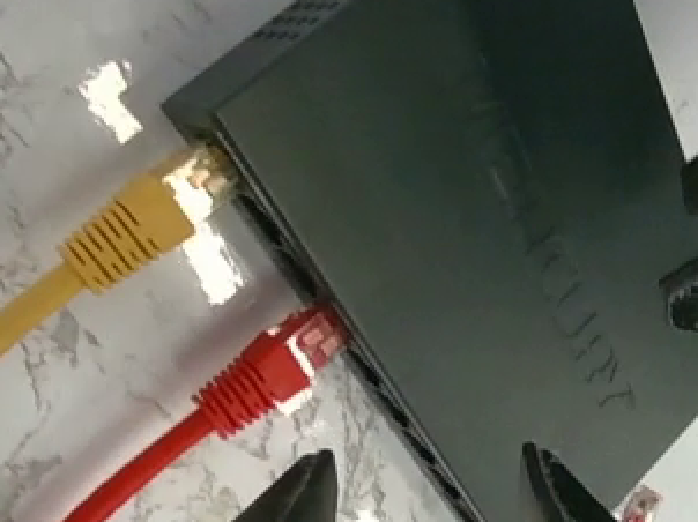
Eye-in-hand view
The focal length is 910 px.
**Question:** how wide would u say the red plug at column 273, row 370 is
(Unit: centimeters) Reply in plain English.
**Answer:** The true width of the red plug at column 273, row 370 is 1.5 centimeters.

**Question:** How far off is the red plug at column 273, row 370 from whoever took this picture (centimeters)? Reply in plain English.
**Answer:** Relative to the camera, the red plug at column 273, row 370 sits at a depth of 18.9 centimeters.

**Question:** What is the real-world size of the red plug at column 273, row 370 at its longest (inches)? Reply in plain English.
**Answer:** The true length of the red plug at column 273, row 370, not its pixel size, is 1.4 inches.

